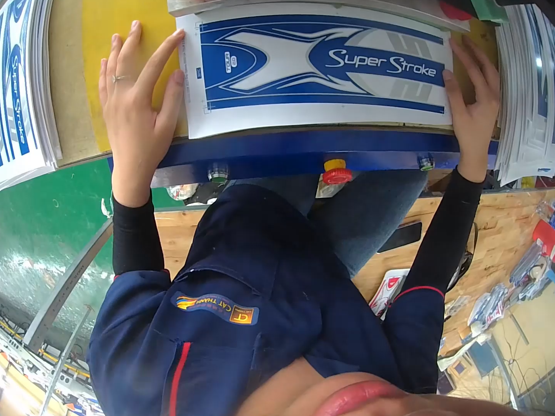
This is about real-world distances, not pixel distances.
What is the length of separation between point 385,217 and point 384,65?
1.150 ft

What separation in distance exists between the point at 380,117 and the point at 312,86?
0.080 m

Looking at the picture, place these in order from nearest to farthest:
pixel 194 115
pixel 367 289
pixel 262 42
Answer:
pixel 262 42 → pixel 194 115 → pixel 367 289

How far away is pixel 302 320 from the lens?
0.727 ft

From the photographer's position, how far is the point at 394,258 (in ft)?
2.272

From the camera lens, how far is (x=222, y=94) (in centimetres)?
20.4

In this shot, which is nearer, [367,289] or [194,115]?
[194,115]

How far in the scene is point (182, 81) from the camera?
188 mm

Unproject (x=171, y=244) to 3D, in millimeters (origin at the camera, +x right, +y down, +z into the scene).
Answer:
(-301, 105, 620)

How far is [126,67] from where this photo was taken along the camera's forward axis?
16.0cm

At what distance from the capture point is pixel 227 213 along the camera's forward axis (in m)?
0.448

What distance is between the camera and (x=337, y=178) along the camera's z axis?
0.980 ft

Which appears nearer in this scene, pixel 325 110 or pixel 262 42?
pixel 262 42

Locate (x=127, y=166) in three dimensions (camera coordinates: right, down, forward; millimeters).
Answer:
(-150, -41, 201)

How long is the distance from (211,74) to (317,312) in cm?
26.8

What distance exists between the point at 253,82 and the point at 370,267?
0.674 metres

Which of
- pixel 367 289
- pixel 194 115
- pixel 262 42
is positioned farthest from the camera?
pixel 367 289

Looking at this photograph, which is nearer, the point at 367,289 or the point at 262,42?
the point at 262,42

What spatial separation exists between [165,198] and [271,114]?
1.514 meters

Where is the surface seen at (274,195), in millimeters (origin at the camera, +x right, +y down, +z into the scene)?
(-5, -24, 472)

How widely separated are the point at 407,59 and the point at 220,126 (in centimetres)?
21.4

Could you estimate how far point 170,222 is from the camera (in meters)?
0.591

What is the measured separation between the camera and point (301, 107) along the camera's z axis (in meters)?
0.215
